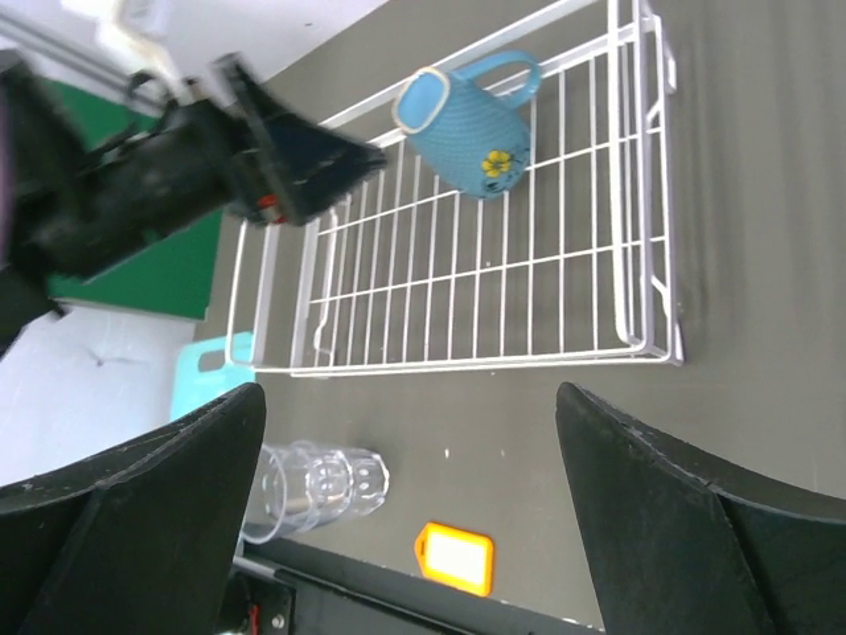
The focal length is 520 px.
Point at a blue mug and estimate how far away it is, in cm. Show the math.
Pixel: (468, 131)
Edges: (392, 108), (527, 128)
Size in pixels = √((527 − 392)² + (128 − 108)²) = 136 px
True size ≈ 11.5 cm
Depth = focal length × true size / size in pixels = 520 × 11.5 / 136 = 44.0 cm
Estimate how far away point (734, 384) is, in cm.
35.5
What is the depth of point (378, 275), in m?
0.604
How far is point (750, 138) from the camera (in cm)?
37.6
